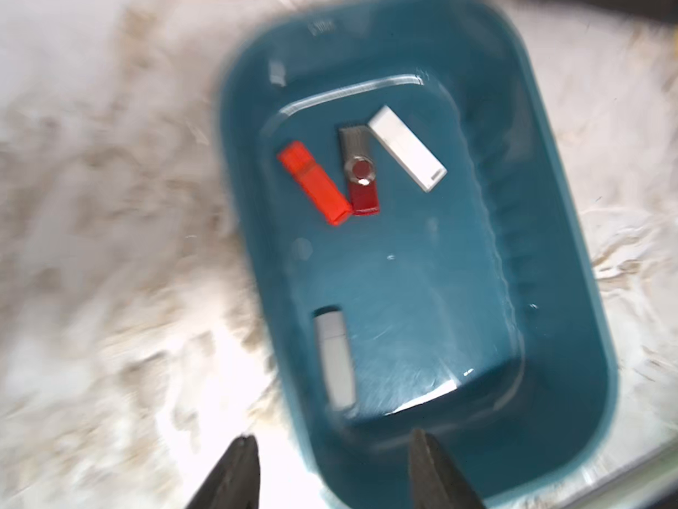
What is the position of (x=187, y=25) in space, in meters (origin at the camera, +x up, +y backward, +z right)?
(0.139, -0.236, -0.099)

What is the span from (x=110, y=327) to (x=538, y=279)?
257mm

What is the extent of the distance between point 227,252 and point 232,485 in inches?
6.73

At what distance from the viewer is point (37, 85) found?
227 millimetres

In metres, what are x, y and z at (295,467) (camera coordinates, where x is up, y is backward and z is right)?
(-0.123, -0.235, -0.027)

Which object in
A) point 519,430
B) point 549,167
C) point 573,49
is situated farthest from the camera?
point 573,49

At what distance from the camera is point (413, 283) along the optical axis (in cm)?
24.2

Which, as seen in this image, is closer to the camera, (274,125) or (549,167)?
(549,167)

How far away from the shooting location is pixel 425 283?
0.797ft

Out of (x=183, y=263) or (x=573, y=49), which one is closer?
(x=183, y=263)

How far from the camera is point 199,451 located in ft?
0.755

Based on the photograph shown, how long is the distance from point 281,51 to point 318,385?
181 millimetres

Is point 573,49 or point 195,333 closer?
point 195,333

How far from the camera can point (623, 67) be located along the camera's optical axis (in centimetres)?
26.4

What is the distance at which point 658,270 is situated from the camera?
263mm

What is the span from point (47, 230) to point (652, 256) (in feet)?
1.312

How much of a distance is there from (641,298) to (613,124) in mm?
116

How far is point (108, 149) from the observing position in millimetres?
230

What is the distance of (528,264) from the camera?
8.73 inches

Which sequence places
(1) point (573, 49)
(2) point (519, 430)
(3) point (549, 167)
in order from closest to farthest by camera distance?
(3) point (549, 167), (2) point (519, 430), (1) point (573, 49)

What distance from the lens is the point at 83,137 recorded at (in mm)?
228

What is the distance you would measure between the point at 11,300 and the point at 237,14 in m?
0.217

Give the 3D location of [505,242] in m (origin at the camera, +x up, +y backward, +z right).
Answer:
(0.007, -0.235, 0.105)
